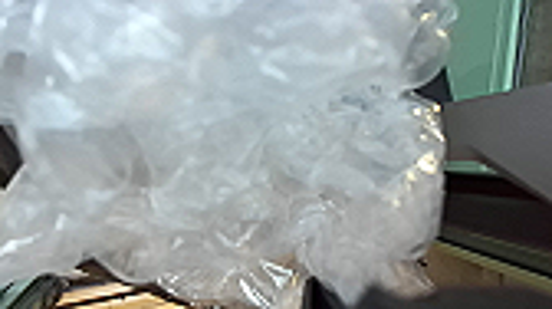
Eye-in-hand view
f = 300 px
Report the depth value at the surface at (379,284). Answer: I'd say 0.120 metres.
